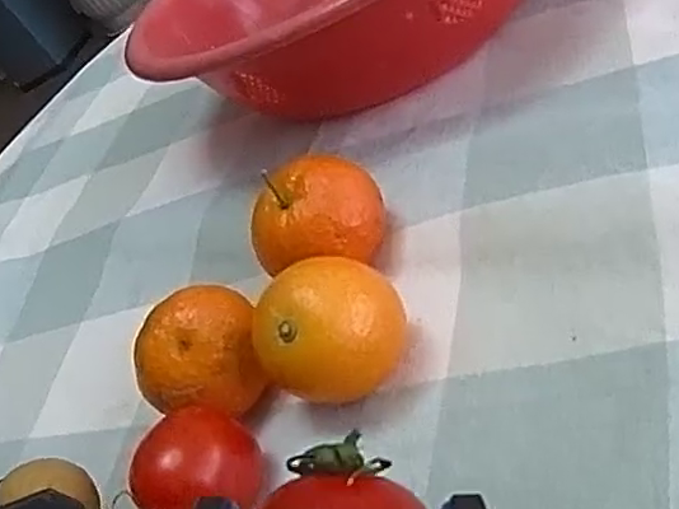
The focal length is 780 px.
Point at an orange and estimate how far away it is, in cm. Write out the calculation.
Pixel: (329, 318)
Edge pixels: (254, 330), (406, 330)
Size in the image = 406 - 254 = 152 px
Physical size ≈ 3.5 cm
Distance from the camera = focal length * physical size / size in the image = 780 * 3.5 / 152 = 18.0 cm
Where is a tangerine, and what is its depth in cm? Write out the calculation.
Pixel: (322, 204)
Edge pixels: (252, 220), (383, 202)
Size in the image = sqrt((383 - 252)^2 + (220 - 202)^2) = 132 px
Physical size ≈ 3.7 cm
Distance from the camera = focal length * physical size / size in the image = 780 * 3.7 / 132 = 21.9 cm
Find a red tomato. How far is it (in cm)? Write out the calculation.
Pixel: (195, 451)
Edge pixels: (129, 478), (260, 450)
Size in the image = sqrt((260 - 129)^2 + (478 - 450)^2) = 134 px
Physical size ≈ 3.2 cm
Distance from the camera = focal length * physical size / size in the image = 780 * 3.2 / 134 = 18.6 cm
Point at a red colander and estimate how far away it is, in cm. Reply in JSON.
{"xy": [393, 26], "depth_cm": 23.4}
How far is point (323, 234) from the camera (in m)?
0.209
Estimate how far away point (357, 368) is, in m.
0.176
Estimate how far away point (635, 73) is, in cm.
21.7
